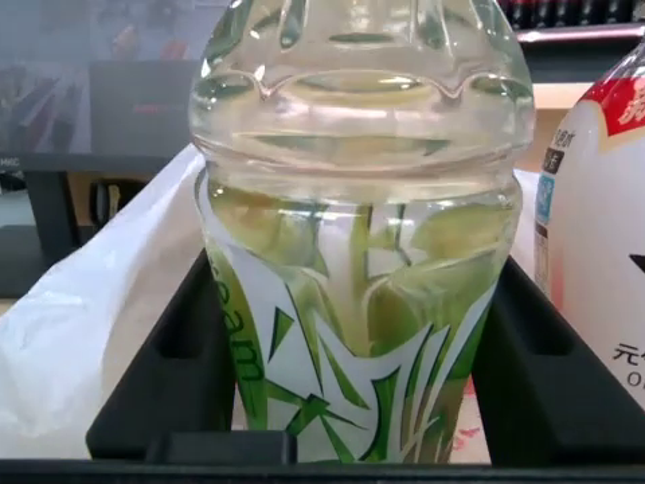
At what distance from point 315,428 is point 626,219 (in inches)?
3.66

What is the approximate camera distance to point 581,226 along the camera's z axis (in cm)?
12.3

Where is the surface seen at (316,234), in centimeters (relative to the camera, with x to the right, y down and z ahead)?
(-0.1, -0.1, 7.3)

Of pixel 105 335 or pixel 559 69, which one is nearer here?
pixel 105 335

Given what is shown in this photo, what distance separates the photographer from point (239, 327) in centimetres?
8.5

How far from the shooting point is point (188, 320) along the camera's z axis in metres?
0.095

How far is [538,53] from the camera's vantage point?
5.468 feet

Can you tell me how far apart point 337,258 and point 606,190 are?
84 mm

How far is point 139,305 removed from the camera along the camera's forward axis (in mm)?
141

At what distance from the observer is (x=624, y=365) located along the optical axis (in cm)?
12.3

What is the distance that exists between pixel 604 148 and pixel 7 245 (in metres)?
0.599

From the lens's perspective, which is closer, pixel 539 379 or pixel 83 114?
pixel 539 379

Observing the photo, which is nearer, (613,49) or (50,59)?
(50,59)

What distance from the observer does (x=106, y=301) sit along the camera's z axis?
13.4cm

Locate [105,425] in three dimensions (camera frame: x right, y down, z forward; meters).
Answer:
(-0.033, 0.028, 0.067)

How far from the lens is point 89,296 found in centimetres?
13.3

